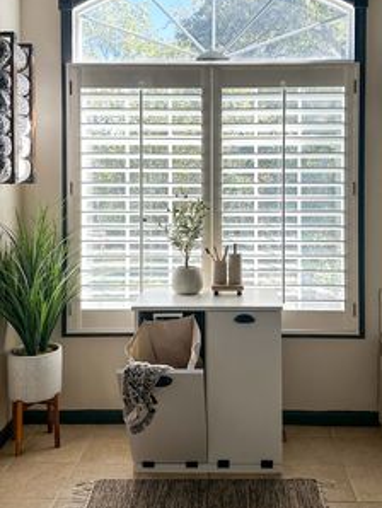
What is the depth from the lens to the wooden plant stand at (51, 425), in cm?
388.9
